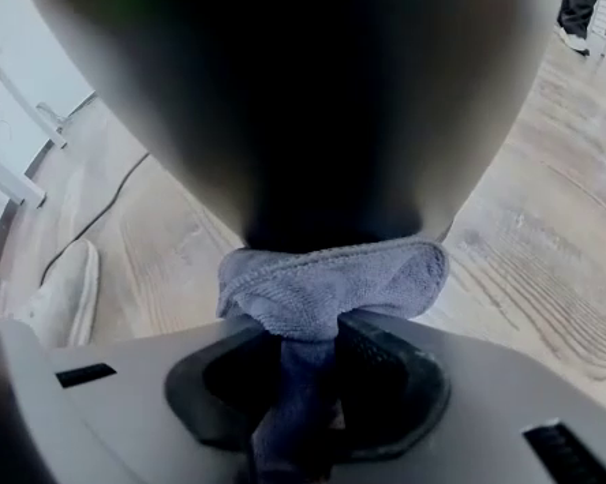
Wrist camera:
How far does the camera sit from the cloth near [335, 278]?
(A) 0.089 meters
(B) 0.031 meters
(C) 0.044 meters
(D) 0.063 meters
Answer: (A) 0.089 meters
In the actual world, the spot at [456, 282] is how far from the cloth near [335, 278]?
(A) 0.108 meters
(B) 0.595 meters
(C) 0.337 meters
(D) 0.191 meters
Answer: (A) 0.108 meters
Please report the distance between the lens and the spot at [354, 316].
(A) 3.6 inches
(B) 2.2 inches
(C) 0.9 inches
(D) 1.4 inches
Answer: (A) 3.6 inches
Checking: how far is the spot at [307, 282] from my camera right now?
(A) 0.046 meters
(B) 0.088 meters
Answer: (B) 0.088 meters
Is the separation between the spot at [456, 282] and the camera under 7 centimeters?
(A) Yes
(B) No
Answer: (B) No
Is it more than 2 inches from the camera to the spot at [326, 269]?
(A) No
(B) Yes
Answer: (B) Yes
